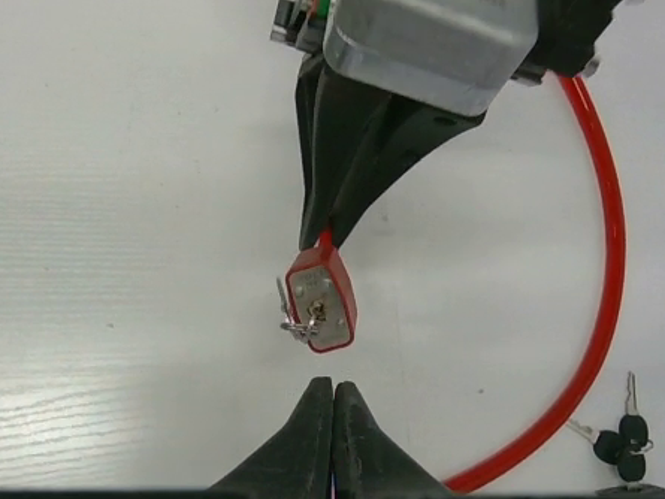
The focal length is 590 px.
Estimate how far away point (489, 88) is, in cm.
13.4
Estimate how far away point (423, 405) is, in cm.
37.1
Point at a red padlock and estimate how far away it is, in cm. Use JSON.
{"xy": [323, 312], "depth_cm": 21.4}
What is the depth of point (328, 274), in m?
0.21
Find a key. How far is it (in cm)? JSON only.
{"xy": [608, 444], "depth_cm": 40.4}
